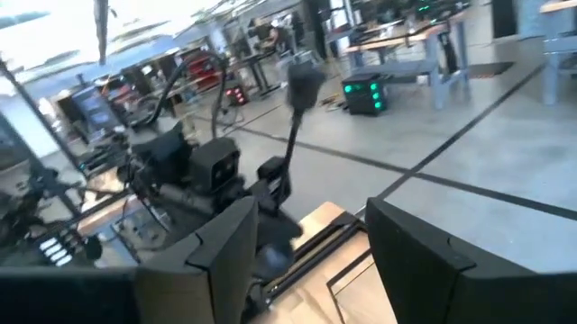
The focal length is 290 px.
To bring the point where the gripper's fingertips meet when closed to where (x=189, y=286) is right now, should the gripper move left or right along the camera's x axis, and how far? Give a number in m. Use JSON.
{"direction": "left", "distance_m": 0.027}

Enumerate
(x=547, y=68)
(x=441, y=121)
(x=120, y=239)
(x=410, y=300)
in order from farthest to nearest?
(x=441, y=121) > (x=547, y=68) > (x=120, y=239) > (x=410, y=300)

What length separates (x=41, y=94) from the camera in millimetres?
3862

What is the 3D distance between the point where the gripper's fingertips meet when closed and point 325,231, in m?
0.75

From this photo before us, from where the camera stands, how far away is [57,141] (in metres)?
2.28

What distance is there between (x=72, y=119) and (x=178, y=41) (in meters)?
2.04

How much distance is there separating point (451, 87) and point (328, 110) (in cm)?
165.6

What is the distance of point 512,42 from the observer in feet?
13.36

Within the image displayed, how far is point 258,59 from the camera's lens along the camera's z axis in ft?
16.67

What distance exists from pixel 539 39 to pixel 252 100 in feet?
14.30

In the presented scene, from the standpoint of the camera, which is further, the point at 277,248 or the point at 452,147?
the point at 452,147

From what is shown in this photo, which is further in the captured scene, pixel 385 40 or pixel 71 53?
pixel 71 53

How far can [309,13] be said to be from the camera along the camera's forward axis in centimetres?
448.7

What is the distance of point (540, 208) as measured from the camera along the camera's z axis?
5.413 ft

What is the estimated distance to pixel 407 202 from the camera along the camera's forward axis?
6.914 feet

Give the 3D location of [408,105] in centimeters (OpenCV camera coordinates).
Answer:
(147.4, -67.9, 354.2)

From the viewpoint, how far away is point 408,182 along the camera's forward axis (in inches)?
90.36

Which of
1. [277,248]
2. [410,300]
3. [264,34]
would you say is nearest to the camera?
[410,300]

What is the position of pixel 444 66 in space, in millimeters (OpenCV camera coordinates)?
(1812, -1099, 3343)

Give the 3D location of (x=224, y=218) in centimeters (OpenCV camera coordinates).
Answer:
(-1.8, 1.6, 8.5)

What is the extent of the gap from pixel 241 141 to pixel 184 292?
178.03 inches

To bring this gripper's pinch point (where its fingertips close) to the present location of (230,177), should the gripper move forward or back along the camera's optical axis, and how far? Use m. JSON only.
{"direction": "forward", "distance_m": 0.241}

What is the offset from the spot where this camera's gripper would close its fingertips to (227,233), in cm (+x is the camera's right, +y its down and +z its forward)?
(-2.6, 0.0, -3.5)

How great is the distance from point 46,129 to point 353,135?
2902 mm

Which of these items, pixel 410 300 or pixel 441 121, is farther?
pixel 441 121

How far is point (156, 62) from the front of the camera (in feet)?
14.38

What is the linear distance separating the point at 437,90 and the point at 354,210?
6.095 ft
